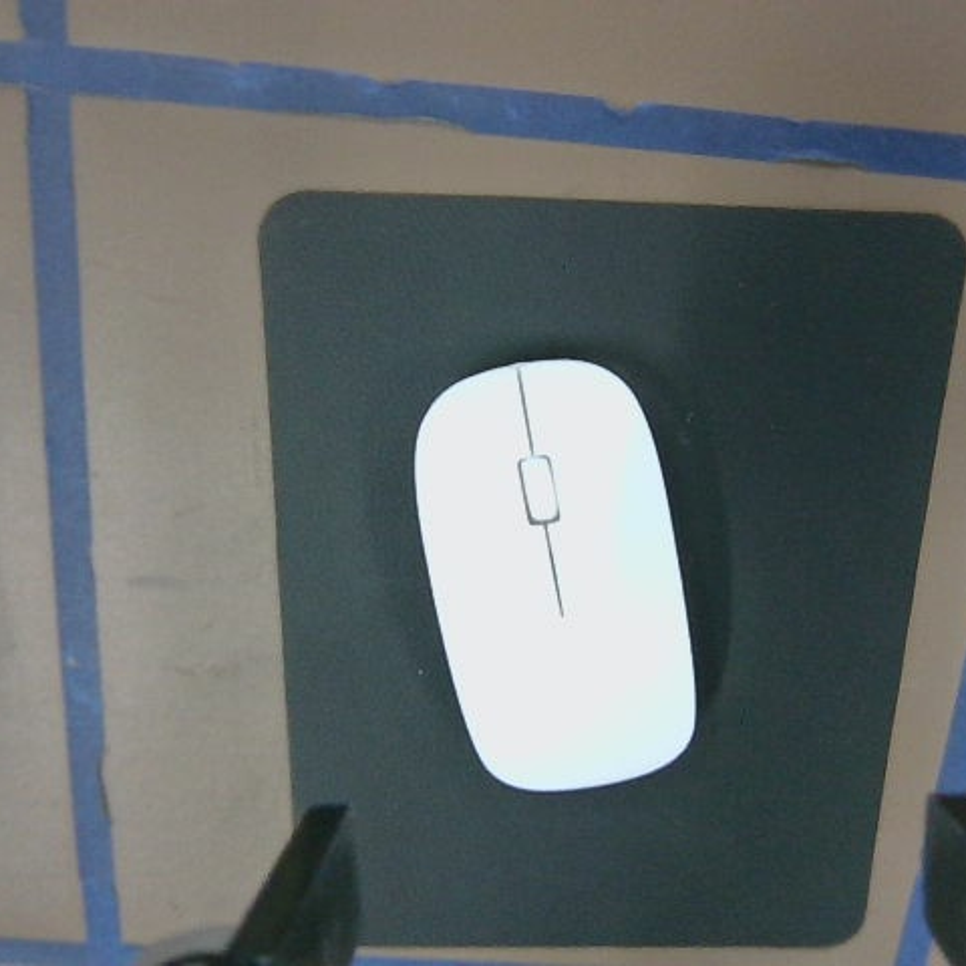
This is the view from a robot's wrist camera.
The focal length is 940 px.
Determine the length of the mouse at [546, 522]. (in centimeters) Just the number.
11
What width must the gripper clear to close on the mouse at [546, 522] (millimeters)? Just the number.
57
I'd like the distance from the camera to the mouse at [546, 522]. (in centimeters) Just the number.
21
